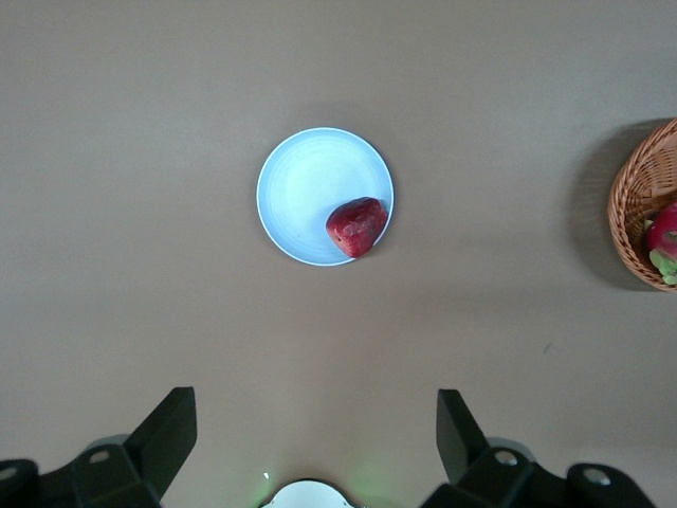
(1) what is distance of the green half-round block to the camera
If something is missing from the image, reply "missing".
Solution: missing
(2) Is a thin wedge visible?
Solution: no
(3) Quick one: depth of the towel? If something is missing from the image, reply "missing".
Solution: missing
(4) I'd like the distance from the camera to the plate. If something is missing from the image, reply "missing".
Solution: 60.9 centimeters
